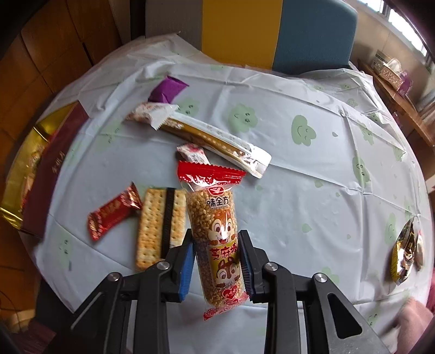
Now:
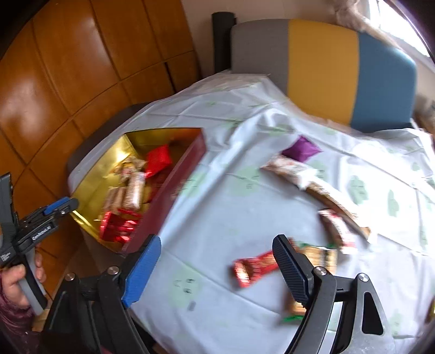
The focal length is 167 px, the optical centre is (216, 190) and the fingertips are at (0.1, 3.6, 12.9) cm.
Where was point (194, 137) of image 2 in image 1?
[69, 110]
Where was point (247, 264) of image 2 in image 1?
[95, 216]
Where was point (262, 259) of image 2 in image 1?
[103, 209]
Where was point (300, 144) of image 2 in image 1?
[164, 84]
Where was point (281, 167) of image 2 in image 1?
[137, 113]
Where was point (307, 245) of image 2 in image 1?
[150, 188]
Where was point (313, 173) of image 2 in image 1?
[172, 109]
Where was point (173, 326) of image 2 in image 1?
[65, 288]
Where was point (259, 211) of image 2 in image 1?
[112, 163]
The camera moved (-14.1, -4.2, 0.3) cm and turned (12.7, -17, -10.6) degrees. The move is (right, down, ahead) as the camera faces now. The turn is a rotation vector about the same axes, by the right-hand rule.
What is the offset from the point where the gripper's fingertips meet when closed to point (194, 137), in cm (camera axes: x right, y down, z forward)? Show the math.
Match in image 1: (69, 110)
Lens distortion: too large to triangulate
Depth ≈ 34.7 cm
Right of the camera ≈ -4.6 cm
Down from the camera ≈ -11.3 cm
Offset = (right, down, depth) - fingertips = (-4.6, -11.3, 34.7) - (0.1, 3.6, 12.9) = (-4.7, -14.9, 21.8) cm
Is that point where the fingertips would close? no
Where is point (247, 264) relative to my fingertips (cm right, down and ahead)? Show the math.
Match in image 1: (95, 216)
Lens distortion: too large to triangulate
Depth ≈ 18.6 cm
Right of the camera ≈ 3.8 cm
Down from the camera ≈ 9.0 cm
Offset = (right, down, depth) - fingertips = (3.8, 9.0, 18.6) - (0.1, 3.6, 12.9) = (3.7, 5.4, 5.7) cm
Is that point where the fingertips would close? no
